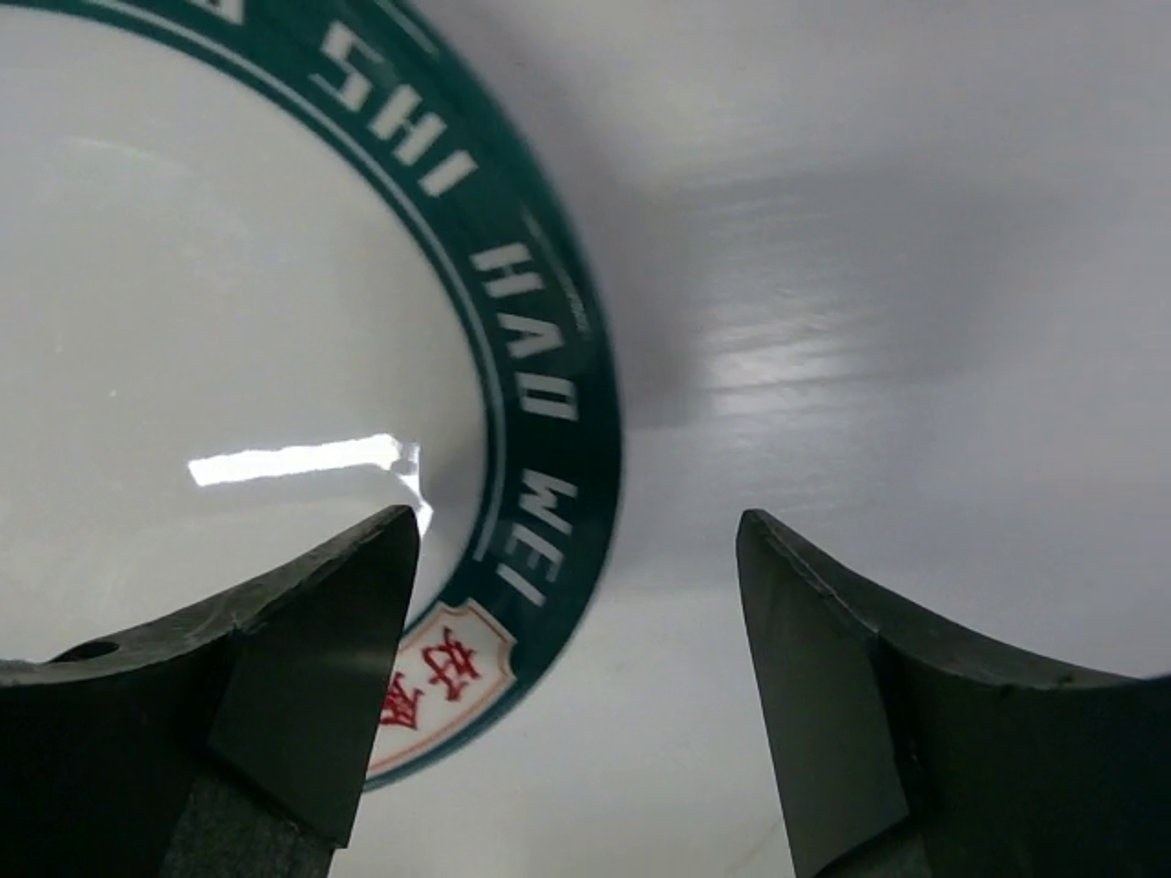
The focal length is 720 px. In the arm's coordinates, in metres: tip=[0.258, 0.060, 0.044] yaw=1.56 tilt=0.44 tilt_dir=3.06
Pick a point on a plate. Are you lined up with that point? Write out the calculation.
Plate: at (299, 302)
Spot straight below the gripper: (573, 526)
Error right in the picture ≈ -0.057 m
Error up in the picture ≈ 0.041 m
Picture right, in the arm's axes = (cos(yaw), sin(yaw)) = (cos(1.56), sin(1.56)) = (0.011, 1.000)
Picture up, in the arm's axes = (-sin(yaw), cos(yaw)) = (-1.000, 0.011)
Move = error right · picture right + error up · picture up = -0.057 · (0.011, 1.000) + 0.041 · (-1.000, 0.011) = (-0.042, -0.057) m
Target = tip + move = (0.258, 0.060) + (-0.042, -0.057) = (0.216, 0.003) m
Distance to move = √((-0.042)² + (-0.057)²) = 0.071 m
Lined up (within 0.02 m)? 0.071 ≥ 0.02, so no
